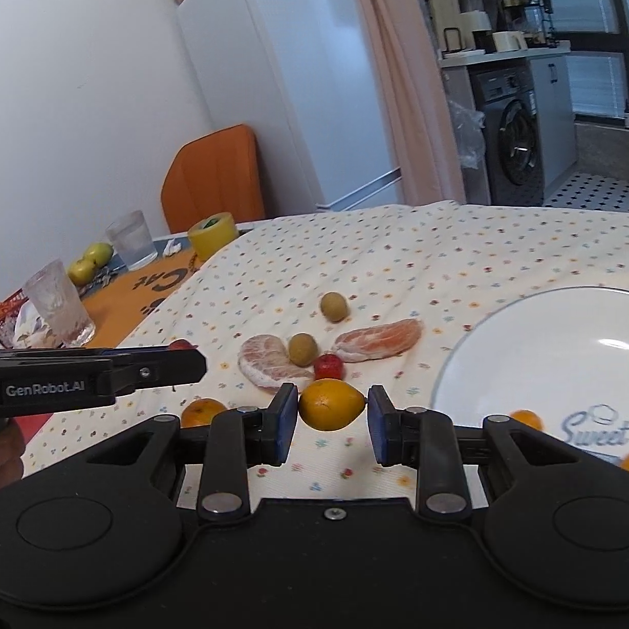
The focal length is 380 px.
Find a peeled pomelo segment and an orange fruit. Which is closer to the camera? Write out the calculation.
Peeled pomelo segment: at (382, 341), depth ≈ 28.9 cm
Orange fruit: at (200, 412), depth ≈ 25.2 cm
Depths: 25.2 < 28.9
Closer to the camera: orange fruit
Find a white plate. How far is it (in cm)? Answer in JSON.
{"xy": [615, 371], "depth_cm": 20.2}
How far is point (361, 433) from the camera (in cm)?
24.5
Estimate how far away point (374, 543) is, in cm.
4.8
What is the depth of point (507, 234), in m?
0.397
